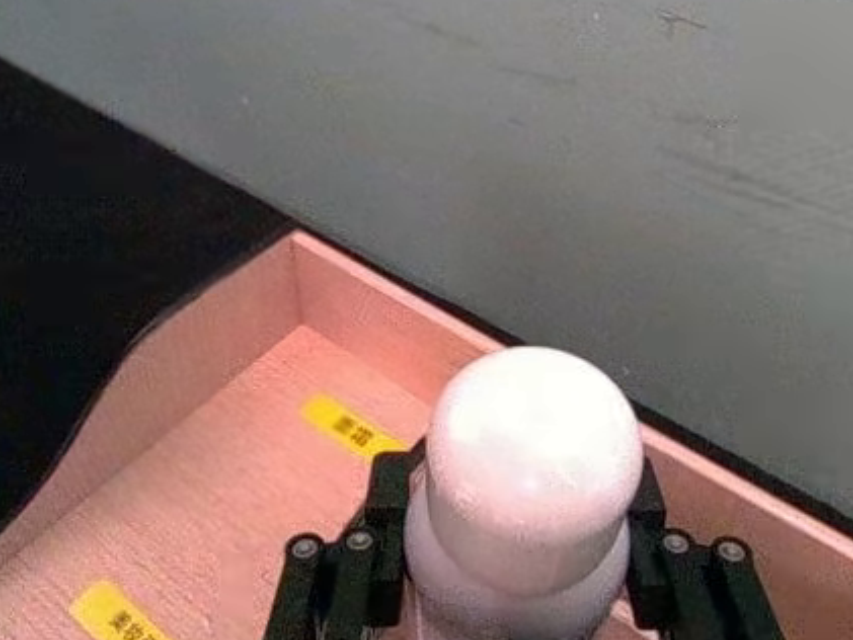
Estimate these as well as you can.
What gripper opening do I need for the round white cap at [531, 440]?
Somewhere near 3.2 centimeters.
